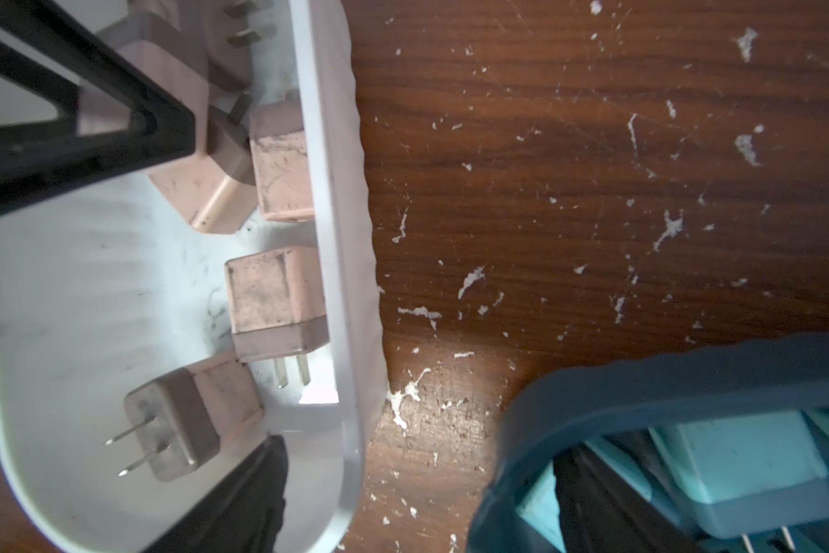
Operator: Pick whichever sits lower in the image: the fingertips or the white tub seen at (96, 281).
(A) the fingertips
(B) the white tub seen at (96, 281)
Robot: A
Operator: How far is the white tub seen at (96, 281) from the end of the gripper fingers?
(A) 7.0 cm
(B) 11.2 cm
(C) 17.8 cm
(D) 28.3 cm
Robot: C
